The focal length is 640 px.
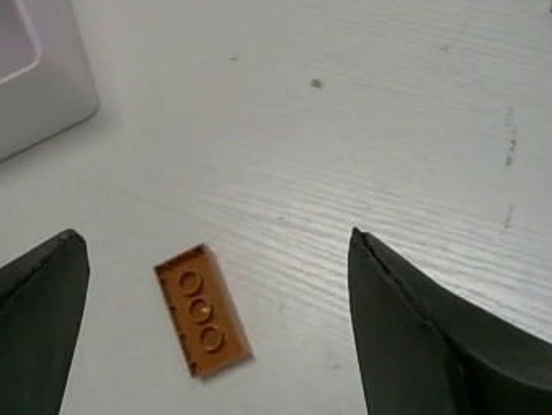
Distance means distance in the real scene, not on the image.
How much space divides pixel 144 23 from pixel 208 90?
72 mm

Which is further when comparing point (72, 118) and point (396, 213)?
point (72, 118)

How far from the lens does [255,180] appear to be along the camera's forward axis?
0.363 m

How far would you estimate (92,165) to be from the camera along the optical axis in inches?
15.43

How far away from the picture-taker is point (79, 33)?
42.1cm

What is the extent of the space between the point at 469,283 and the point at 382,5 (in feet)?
0.549

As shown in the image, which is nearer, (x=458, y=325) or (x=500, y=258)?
(x=458, y=325)

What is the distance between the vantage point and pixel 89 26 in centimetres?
42.3

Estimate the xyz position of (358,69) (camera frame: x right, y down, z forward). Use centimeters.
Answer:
(4.7, -7.9, 36.7)

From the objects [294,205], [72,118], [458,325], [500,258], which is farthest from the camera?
[72,118]

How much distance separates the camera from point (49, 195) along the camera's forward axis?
15.48 inches

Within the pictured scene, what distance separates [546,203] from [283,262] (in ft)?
0.446

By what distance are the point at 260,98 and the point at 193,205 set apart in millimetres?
74

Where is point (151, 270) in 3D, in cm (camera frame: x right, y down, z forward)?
(-7.1, 3.6, 36.4)

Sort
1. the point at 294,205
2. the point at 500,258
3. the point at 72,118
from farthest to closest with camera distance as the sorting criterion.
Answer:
the point at 72,118
the point at 294,205
the point at 500,258

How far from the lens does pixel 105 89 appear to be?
40.6 centimetres

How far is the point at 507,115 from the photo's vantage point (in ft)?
1.115

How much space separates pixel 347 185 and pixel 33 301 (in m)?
0.253

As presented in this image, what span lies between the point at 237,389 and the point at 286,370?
2.8cm

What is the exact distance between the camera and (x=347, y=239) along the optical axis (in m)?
0.342

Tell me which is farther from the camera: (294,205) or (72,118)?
(72,118)

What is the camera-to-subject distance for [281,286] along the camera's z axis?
13.53 inches

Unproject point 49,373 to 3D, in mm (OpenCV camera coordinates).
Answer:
(-44, 32, 123)
